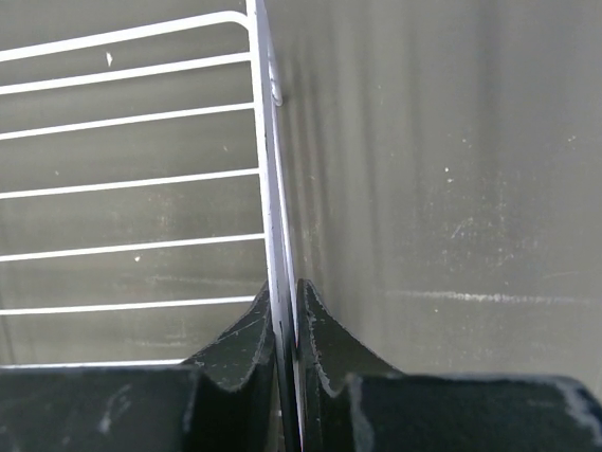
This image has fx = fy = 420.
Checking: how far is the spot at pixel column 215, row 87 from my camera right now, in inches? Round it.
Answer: approximately 8 inches
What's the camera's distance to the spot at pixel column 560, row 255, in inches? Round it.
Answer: approximately 7 inches
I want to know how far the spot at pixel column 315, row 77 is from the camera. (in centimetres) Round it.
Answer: approximately 20 centimetres
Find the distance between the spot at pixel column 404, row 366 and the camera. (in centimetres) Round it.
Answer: approximately 21 centimetres
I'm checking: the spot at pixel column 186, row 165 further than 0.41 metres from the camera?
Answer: no
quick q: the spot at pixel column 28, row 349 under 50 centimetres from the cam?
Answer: yes
